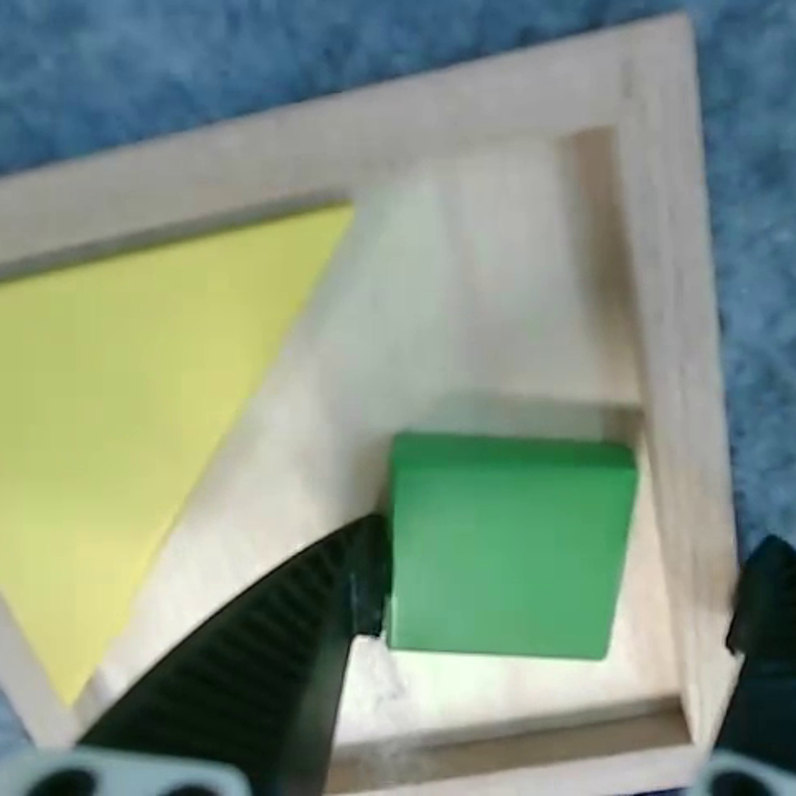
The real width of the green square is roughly 0.03 m.
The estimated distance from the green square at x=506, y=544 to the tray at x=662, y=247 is 0.05 m.
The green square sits 0.11 m from the camera.
